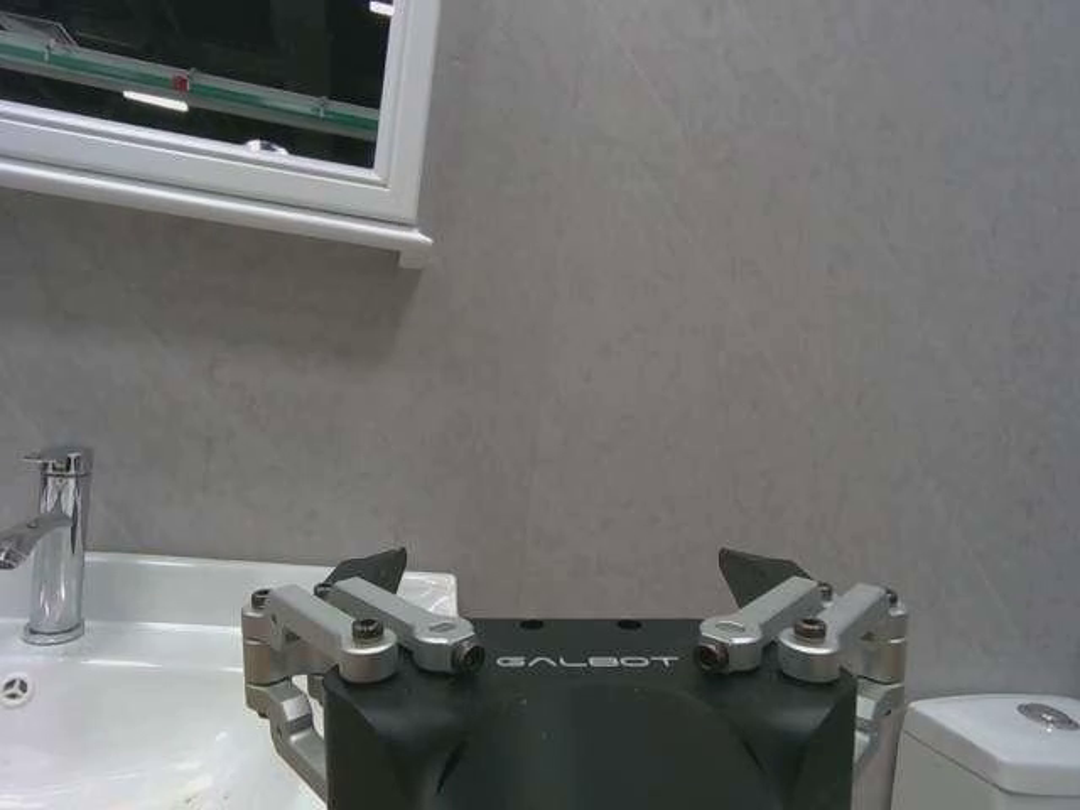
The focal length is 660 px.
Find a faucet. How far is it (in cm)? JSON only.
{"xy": [54, 532], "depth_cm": 63.4}
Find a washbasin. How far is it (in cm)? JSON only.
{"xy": [122, 718], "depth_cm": 61.0}
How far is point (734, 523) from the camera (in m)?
0.911
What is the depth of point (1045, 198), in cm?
102.5
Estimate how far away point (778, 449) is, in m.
0.923
